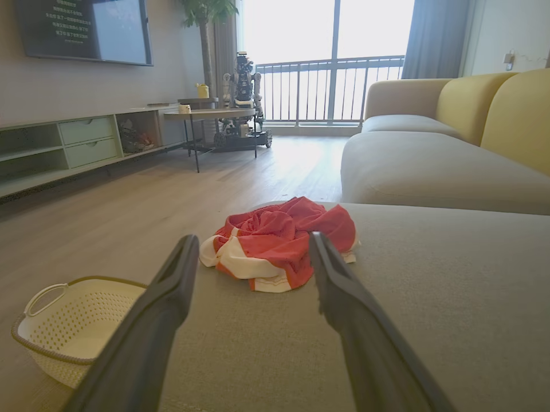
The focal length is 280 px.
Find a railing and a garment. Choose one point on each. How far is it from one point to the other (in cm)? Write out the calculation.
Railing: at (311, 90), depth ≈ 399.5 cm
Garment: at (255, 249), depth ≈ 37.8 cm
Gap across the image ≈ 206.3 cm
Depth gap = 399.5 − 37.8 = 361.7 cm
Distance = √(gap across the image² + depth gap²) = √(206.3² + 361.7²) = 416.4 cm
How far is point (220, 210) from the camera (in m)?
1.599
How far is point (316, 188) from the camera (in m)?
1.908
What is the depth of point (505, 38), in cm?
198.1
